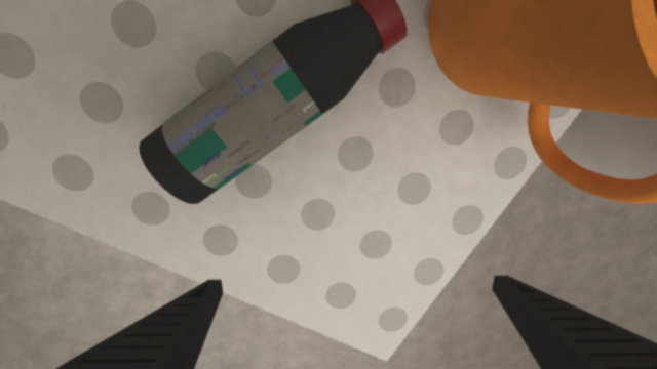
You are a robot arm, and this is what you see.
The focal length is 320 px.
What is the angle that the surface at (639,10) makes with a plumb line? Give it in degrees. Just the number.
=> 90
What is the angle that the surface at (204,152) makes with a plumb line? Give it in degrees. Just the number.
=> 86
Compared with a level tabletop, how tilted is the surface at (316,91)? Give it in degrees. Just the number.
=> 27
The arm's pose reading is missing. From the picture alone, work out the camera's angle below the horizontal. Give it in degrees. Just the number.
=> 72
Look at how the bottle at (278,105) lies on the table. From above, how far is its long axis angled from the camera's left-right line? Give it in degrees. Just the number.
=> 35
